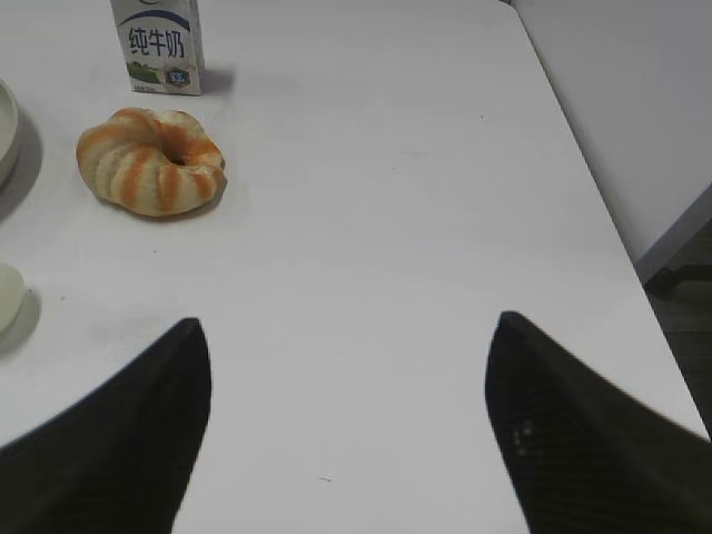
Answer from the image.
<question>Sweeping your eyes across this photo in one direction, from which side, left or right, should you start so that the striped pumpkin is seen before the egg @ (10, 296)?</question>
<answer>right</answer>
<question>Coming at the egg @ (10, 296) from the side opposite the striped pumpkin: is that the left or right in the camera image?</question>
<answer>left</answer>
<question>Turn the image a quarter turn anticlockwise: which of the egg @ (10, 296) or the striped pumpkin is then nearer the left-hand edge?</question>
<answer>the striped pumpkin</answer>
